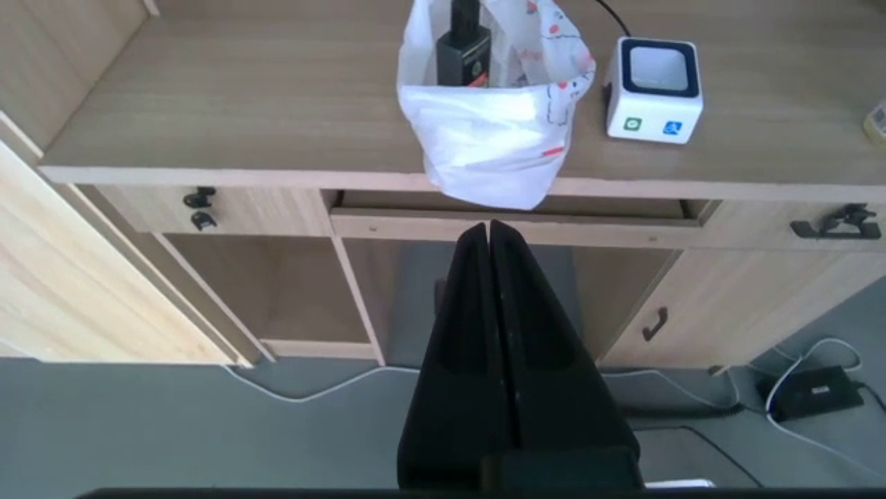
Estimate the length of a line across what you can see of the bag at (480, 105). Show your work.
Actual size ≈ 18.6 cm
Edges: (400, 105), (575, 105)
Size in pixels = 575 − 400 = 175 px
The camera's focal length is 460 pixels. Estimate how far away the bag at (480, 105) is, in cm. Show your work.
Depth = focal length × actual size ÷ size in pixels = 460 × 18.6 ÷ 175 = 48.9 cm
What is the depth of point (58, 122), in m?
0.56
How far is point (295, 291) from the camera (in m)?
1.11
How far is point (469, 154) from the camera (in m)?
0.46
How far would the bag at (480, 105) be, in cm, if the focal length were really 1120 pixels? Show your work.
Depth = focal length × actual size ÷ size in pixels = 1120 × 18.6 ÷ 175 = 119.0 cm
